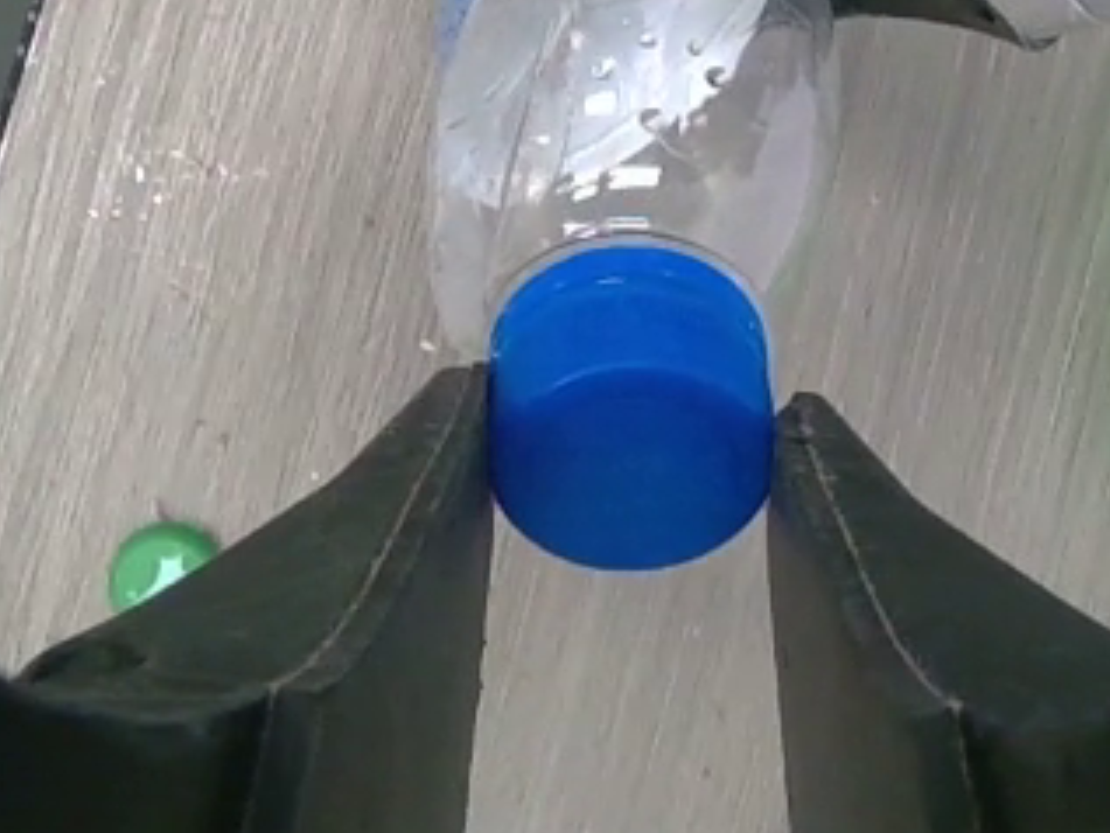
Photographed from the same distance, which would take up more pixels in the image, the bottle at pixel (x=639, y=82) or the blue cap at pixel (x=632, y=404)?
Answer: The bottle.
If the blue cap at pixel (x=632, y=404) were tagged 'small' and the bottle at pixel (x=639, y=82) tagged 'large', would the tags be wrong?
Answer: No.
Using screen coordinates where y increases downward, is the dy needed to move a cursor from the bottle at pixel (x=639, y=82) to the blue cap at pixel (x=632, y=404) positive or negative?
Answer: Positive.
